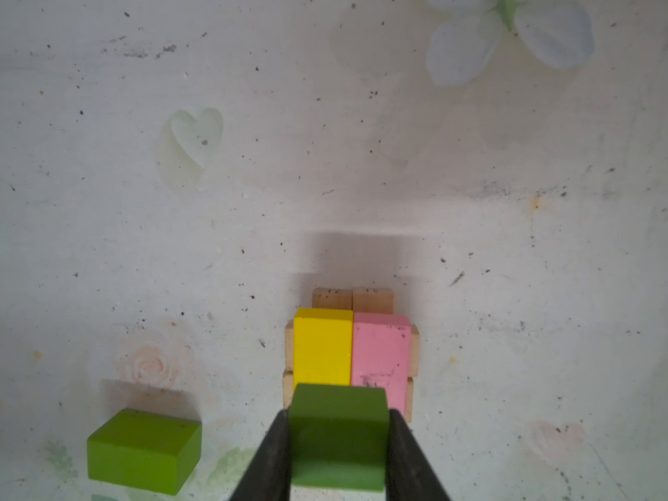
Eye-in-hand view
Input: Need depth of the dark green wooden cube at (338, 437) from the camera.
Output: About 80 millimeters.
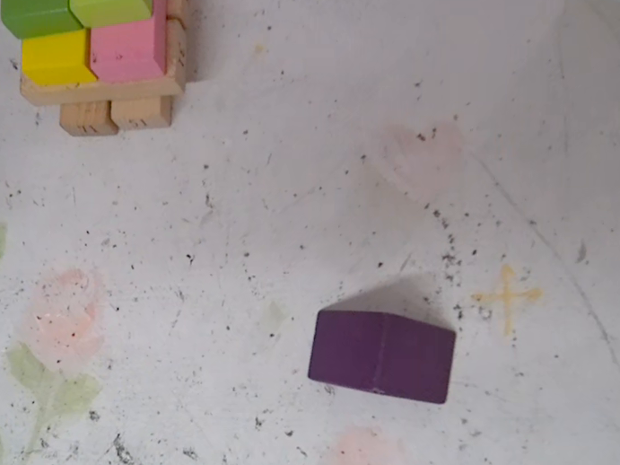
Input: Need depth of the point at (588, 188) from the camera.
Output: About 271 millimeters.
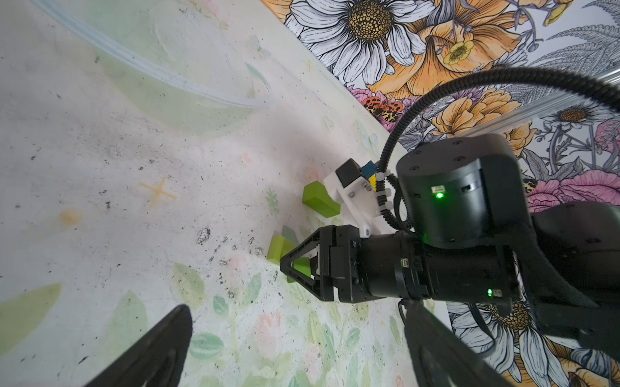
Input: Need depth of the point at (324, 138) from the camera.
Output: About 467 millimeters.
